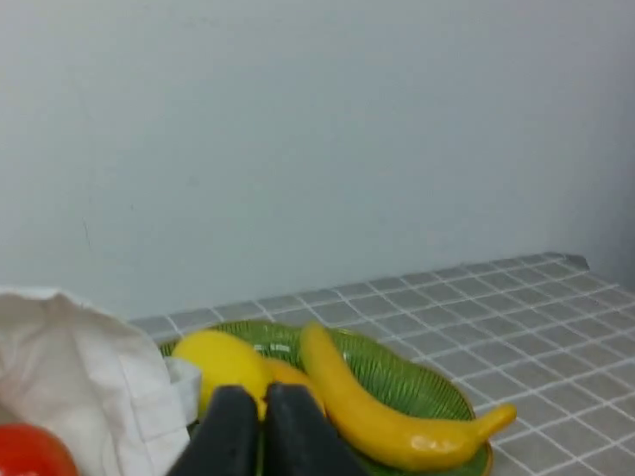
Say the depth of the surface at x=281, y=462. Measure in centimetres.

Its depth is about 9.2 cm.

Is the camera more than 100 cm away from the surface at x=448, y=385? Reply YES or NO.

NO

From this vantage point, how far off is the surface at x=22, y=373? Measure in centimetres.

Roughly 41.5 cm from the viewpoint.

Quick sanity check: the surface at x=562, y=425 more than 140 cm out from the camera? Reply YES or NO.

NO

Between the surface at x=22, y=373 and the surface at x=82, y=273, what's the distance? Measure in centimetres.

Roughly 24.1 cm.

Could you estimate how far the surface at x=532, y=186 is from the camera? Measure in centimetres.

That's 91.2 cm.

